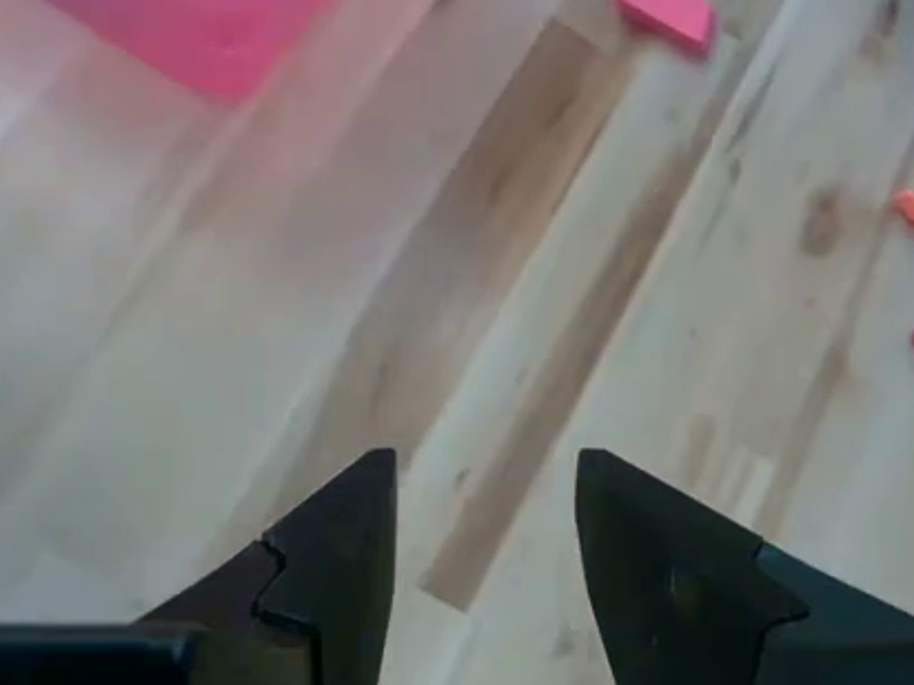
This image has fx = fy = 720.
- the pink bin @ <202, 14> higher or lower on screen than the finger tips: higher
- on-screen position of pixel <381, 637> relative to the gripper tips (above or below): below
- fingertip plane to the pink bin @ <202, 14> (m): 0.199
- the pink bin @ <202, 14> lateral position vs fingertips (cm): left 9.7
